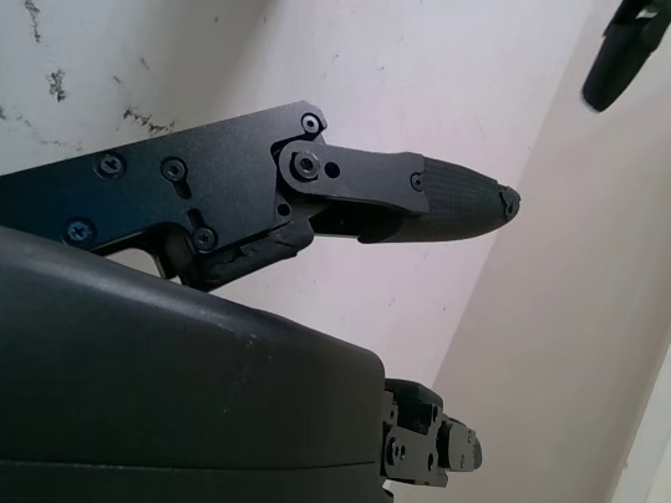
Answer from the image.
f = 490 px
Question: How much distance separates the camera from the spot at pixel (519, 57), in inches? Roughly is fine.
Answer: Roughly 22 in.

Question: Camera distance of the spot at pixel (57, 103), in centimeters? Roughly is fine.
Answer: Roughly 19 cm.

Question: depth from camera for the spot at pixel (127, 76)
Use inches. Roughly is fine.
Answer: Roughly 8 in.

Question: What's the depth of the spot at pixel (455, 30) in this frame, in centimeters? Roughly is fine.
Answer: Roughly 42 cm.

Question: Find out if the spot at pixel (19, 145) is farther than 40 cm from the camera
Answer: No.

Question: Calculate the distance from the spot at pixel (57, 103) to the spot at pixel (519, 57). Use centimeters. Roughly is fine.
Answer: Roughly 52 cm.

